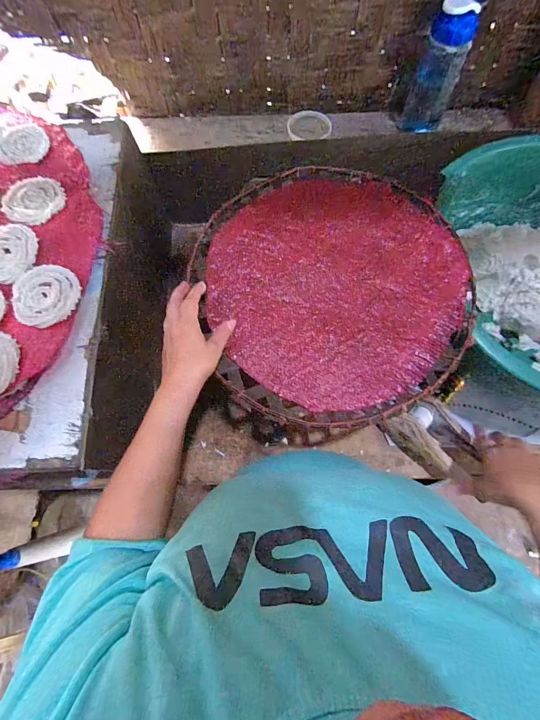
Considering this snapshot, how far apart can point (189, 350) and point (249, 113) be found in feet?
1.977

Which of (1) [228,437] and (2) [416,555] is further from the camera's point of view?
(1) [228,437]

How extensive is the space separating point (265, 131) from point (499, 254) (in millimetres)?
511

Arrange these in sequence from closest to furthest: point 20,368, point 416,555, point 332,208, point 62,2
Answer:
point 416,555, point 20,368, point 332,208, point 62,2

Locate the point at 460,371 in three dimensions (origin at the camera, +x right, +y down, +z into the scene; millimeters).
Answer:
(323, 20, 595)

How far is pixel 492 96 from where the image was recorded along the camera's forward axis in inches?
25.99

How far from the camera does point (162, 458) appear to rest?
1.244 feet

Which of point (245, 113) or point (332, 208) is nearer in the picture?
point (332, 208)

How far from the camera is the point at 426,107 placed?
2.101ft

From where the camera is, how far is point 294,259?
49.2cm

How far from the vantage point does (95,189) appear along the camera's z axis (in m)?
0.499

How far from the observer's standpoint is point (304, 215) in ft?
1.683

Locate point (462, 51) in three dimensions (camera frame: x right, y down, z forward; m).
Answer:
(0.302, -0.482, 0.547)

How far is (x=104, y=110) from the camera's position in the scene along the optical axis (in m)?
0.753

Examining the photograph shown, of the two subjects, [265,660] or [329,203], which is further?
[329,203]

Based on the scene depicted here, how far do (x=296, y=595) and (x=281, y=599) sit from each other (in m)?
0.010

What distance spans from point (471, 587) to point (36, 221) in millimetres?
601

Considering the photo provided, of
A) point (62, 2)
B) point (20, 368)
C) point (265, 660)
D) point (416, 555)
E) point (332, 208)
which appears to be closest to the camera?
point (265, 660)

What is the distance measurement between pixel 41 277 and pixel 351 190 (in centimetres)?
44.4

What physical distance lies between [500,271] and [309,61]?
0.519 m

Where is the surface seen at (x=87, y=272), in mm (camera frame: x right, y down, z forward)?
(-236, -113, 453)

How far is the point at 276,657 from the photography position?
19.5cm

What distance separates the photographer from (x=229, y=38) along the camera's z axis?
60.6 cm
